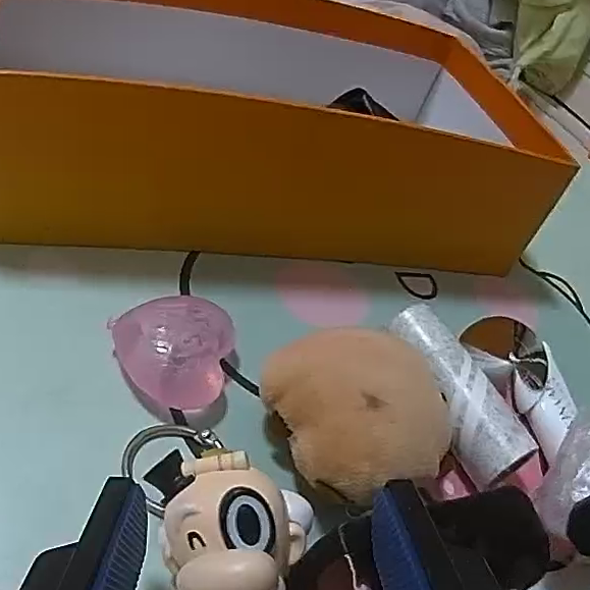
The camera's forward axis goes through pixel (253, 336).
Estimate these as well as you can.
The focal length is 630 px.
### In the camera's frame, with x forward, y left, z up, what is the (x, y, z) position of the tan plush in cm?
(15.9, -2.7, -1.6)

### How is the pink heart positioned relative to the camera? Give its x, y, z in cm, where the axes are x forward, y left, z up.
(17.9, 2.4, -0.1)

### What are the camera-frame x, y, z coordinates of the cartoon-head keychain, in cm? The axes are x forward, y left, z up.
(12.0, 0.5, -3.8)

